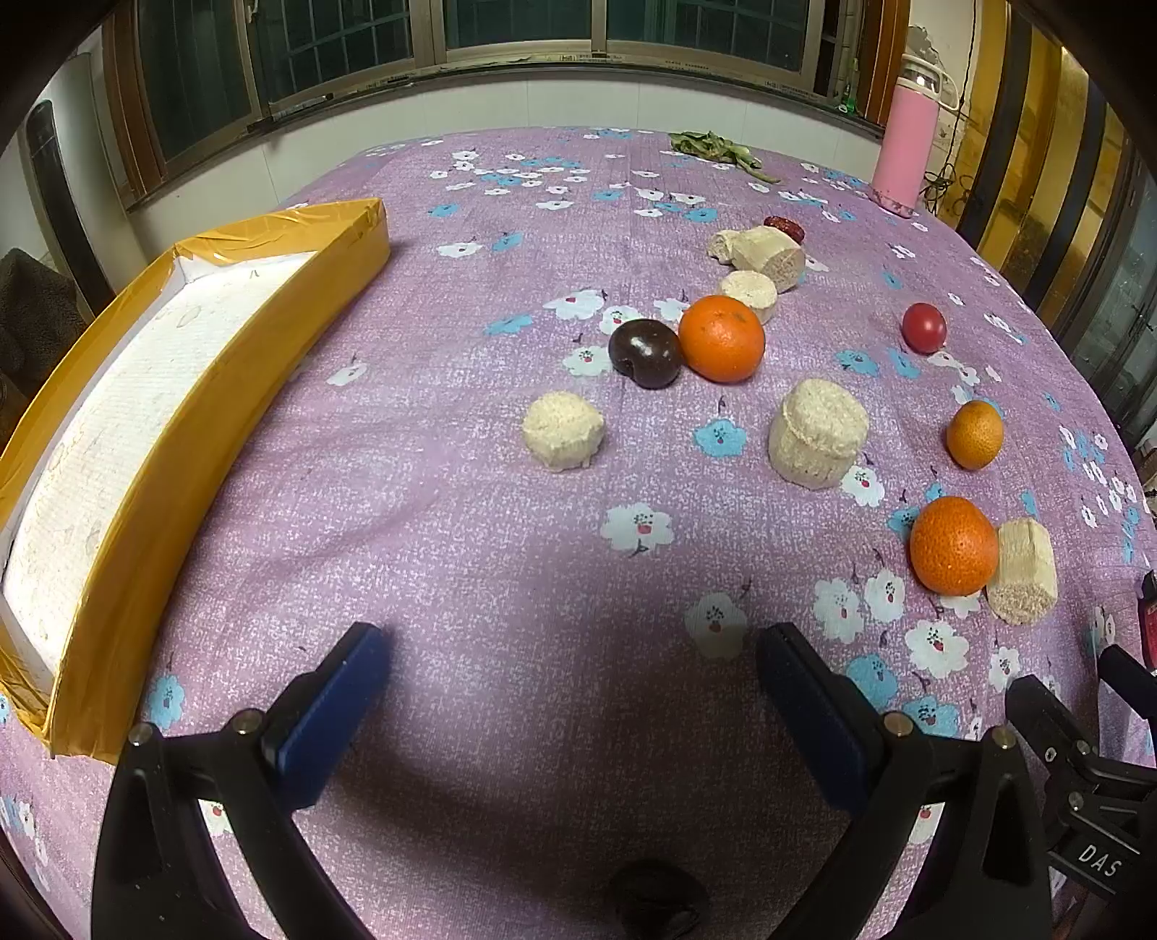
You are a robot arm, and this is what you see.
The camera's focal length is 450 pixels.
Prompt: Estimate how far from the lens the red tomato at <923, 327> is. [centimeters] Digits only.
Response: 17.5

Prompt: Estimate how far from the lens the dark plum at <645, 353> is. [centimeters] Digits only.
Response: 15.0

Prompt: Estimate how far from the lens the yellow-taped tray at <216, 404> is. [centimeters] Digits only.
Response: 12.4

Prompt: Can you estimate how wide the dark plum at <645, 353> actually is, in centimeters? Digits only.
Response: 2.8

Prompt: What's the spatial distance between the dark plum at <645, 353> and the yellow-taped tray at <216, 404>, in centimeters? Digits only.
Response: 16.2

